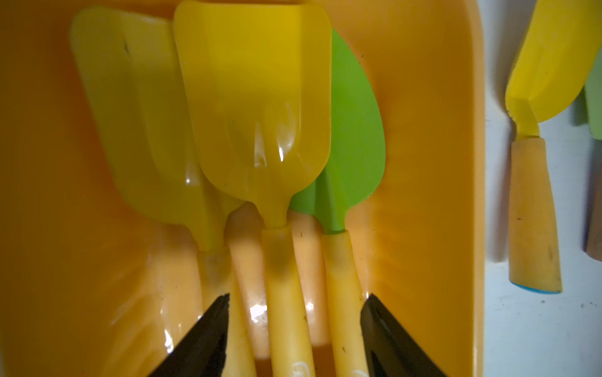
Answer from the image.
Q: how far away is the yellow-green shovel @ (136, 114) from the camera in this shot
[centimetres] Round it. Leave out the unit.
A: 9
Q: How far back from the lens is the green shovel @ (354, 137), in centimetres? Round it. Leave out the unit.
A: 12
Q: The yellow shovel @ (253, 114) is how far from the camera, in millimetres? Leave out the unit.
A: 99
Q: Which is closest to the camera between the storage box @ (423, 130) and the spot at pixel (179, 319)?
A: storage box @ (423, 130)
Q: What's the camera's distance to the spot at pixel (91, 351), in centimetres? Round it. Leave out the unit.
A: 8
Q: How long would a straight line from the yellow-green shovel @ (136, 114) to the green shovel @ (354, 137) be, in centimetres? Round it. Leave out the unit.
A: 10
